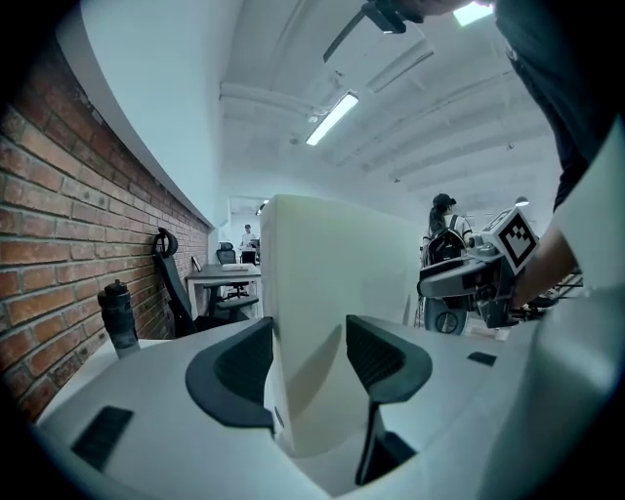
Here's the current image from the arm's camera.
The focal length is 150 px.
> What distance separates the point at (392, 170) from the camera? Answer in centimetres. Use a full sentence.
The point at (392, 170) appears at a camera distance of 370.9 centimetres.
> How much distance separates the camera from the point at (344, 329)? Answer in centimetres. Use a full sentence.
From the viewpoint of this photo, the point at (344, 329) is 10.0 centimetres away.
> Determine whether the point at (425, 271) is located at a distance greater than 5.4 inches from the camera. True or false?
true
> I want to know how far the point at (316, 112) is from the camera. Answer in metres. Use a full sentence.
The point at (316, 112) has a depth from the camera of 1.523 metres.
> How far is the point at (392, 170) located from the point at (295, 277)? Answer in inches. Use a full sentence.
The actual distance between the point at (392, 170) and the point at (295, 277) is close to 191.7 inches.
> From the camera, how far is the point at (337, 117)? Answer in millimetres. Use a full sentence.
Relative to the camera, the point at (337, 117) sits at a depth of 1647 millimetres.
